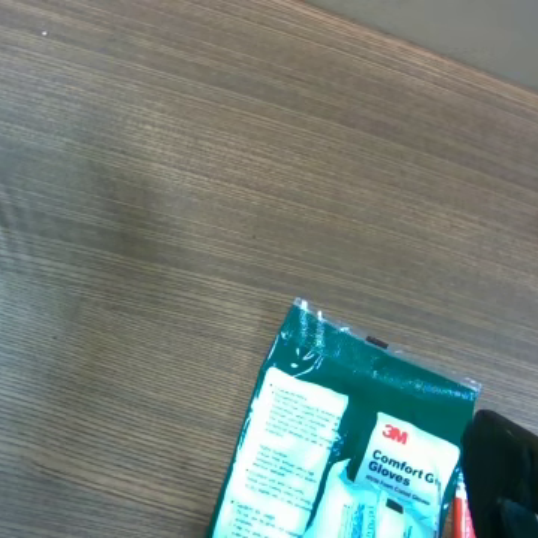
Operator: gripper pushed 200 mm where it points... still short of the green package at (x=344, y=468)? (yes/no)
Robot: No.
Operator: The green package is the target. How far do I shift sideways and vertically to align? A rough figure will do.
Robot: Jog 78 mm right and 155 mm down.
